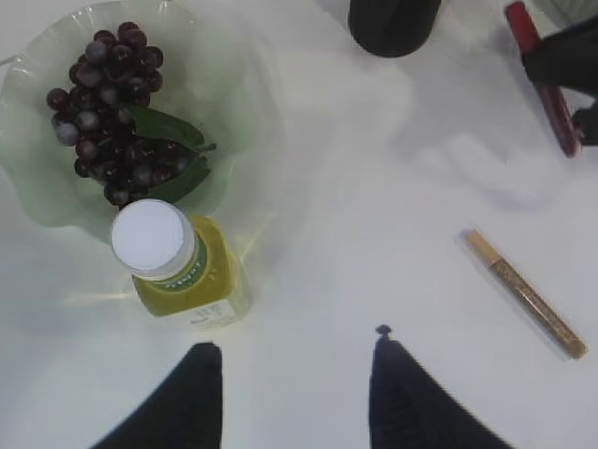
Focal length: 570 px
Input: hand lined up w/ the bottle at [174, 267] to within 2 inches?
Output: no
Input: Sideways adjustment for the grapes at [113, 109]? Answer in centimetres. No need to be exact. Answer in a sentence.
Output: The horizontal offset in the image from the tool tip to the grapes at [113, 109] is 15 centimetres left.
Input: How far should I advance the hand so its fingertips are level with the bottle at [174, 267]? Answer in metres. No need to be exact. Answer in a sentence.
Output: Along the gripper's pointing direction, the bottle at [174, 267] lies ahead of the fingertips by 0.17 metres.
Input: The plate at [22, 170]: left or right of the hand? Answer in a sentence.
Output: Measured against the claw, the plate at [22, 170] lies left.
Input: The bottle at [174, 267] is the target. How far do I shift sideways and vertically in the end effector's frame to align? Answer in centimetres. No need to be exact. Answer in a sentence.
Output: The alignment correction needed for the bottle at [174, 267] in the gripper's frame is 6 centimetres left and 5 centimetres down.
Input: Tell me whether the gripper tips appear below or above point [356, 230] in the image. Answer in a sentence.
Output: In the image, the gripper tips are below point [356, 230].
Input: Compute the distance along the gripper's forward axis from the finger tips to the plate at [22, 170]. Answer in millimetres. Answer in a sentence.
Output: Along the tool axis, the plate at [22, 170] sits beyond the tool tip by 353 millimetres.
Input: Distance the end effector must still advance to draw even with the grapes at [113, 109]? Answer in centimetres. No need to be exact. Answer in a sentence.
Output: To be level with the grapes at [113, 109], the gripper must still advance 37 centimetres.
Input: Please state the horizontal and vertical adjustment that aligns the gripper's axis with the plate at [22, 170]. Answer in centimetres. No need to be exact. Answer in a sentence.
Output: The in-plane displacement from the gripper axis to the plate at [22, 170] amounts to 22 centimetres left and 5 centimetres down.
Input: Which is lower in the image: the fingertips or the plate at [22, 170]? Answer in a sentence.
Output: The fingertips are lower in the image.
